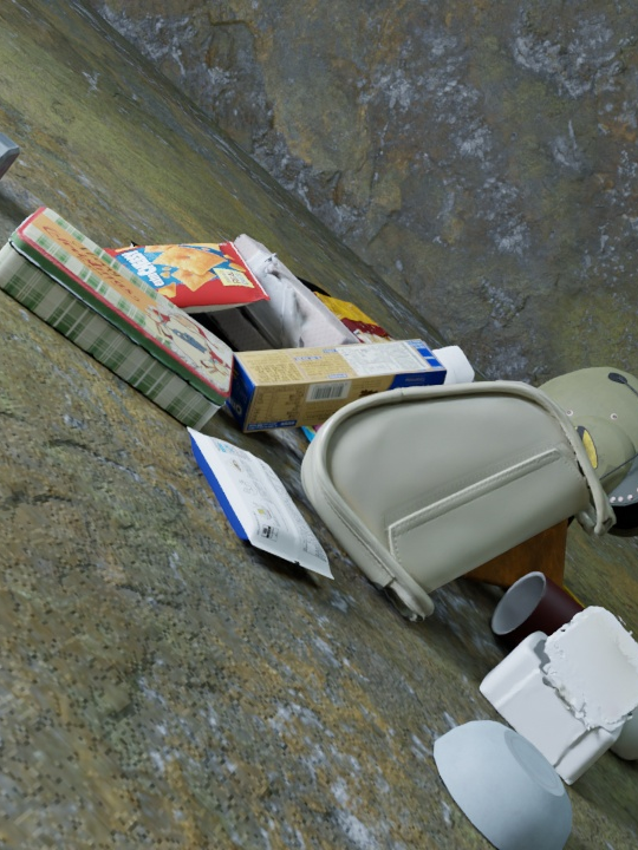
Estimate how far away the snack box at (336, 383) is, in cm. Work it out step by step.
Edge pixels: (231, 393), (446, 378)
True size ≈ 19.9 cm
Size in pixels = √((446 − 231)² + (393 − 378)²) = 216 px
Focal length ≈ 1080 px
Distance = focal length × true size / size in pixels = 1080 × 19.9 / 216 = 99.5 cm
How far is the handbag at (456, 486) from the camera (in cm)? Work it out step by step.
Edge pixels: (333, 535), (571, 420)
True size ≈ 22.4 cm
Size in pixels = √((571 − 333)² + (535 − 420)²) = 264 px
Distance = focal length × true size / size in pixels = 1080 × 22.4 / 264 = 91.6 cm
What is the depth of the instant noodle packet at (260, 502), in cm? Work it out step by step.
Edge pixels: (188, 429), (331, 577)
True size ≈ 15.2 cm
Size in pixels = √((331 − 188)² + (577 − 429)²) = 206 px
Distance = focal length × true size / size in pixels = 1080 × 15.2 / 206 = 79.7 cm
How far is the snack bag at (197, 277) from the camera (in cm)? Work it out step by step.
Edge pixels: (107, 250), (267, 297)
True size ≈ 16.0 cm
Size in pixels = √((267 − 107)² + (297 − 250)²) = 167 px
Distance = focal length × true size / size in pixels = 1080 × 16.0 / 167 = 103.5 cm
